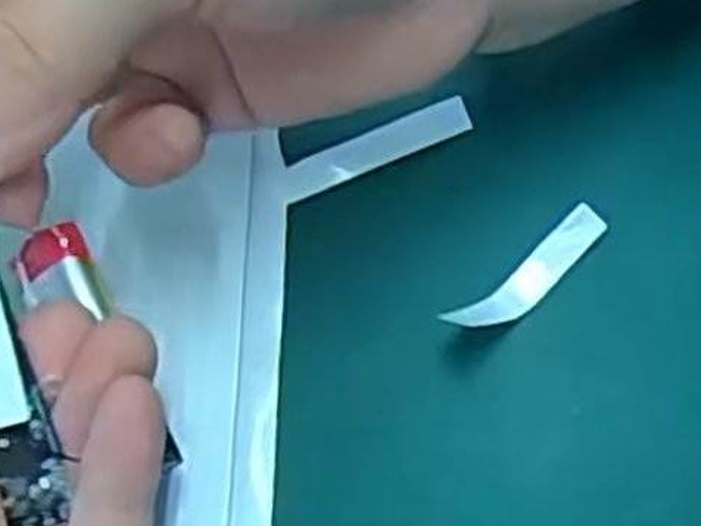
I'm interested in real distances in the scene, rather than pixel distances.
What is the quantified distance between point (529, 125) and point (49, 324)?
0.387 feet

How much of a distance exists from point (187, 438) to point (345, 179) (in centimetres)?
6.8

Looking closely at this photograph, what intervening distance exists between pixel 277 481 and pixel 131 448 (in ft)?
0.123

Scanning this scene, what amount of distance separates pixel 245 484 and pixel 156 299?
0.045 meters

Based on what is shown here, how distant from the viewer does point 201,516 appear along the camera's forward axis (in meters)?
0.213

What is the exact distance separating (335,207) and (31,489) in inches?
3.59

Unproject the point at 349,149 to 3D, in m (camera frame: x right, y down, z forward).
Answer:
(0.000, -0.026, 0.247)

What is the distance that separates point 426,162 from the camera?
24.9 cm

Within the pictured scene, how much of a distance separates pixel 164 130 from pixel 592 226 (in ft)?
0.306

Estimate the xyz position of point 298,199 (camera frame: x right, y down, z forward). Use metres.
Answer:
(-0.011, -0.014, 0.243)

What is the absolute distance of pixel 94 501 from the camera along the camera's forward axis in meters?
0.187

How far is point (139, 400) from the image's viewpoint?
19.3 cm

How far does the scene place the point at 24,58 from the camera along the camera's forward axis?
17.6cm

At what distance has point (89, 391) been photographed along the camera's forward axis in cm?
19.2

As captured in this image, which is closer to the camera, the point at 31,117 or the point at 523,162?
the point at 31,117

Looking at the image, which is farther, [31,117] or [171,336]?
[171,336]

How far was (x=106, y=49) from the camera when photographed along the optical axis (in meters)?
0.179

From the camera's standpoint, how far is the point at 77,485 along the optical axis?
188mm

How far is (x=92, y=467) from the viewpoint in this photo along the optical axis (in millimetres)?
188

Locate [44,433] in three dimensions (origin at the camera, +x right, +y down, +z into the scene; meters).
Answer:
(-0.053, 0.030, 0.193)
